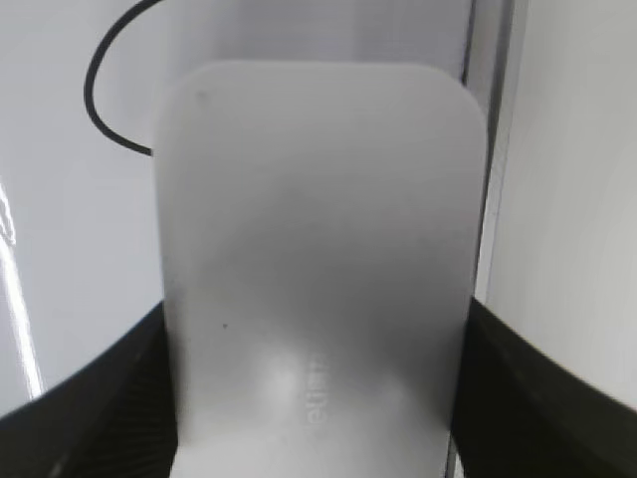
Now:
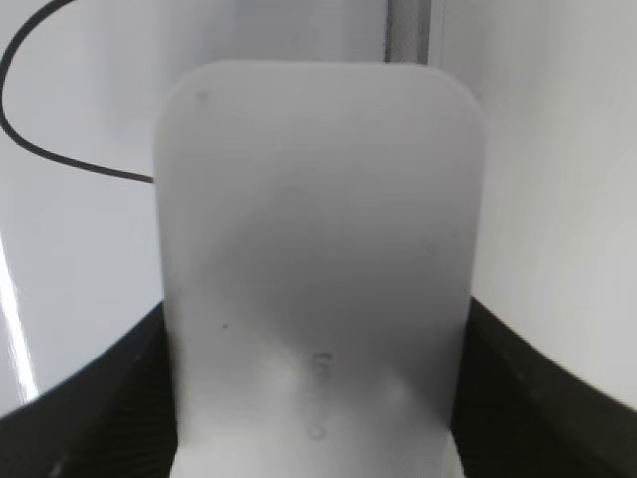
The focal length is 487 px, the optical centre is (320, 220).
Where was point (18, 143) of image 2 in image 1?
[105, 133]
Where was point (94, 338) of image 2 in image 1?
hidden
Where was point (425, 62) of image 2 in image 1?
[505, 64]
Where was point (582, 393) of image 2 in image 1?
on the gripper
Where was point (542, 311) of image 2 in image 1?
[602, 312]
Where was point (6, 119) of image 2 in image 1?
[95, 108]
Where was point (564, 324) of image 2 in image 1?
[622, 325]
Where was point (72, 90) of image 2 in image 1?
[162, 82]
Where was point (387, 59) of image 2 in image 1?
[469, 60]
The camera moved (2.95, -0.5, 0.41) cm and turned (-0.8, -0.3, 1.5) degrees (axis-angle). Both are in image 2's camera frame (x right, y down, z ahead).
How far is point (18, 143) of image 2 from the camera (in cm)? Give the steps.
In image 1: (105, 133)
Lens distortion: small
With the camera's turn undone = (105, 133) rotated by (0.8, 0.3, -1.5) degrees = (105, 132)
Parallax in x = 105 - 18 = 87 px
Pixels from centre = 105 - 320 = -215 px
Depth = (focal length · move right - pixels from centre · move ahead) / parallax = (487 · 2.95 - (-215) · 0.41) / 87 = (1436.65 - (-88.15)) / 87 = 1524.8 / 87 = 17.5 cm
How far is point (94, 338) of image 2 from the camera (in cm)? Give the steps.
In image 1: hidden, so can't triangulate
Depth ≈ 20.4 cm
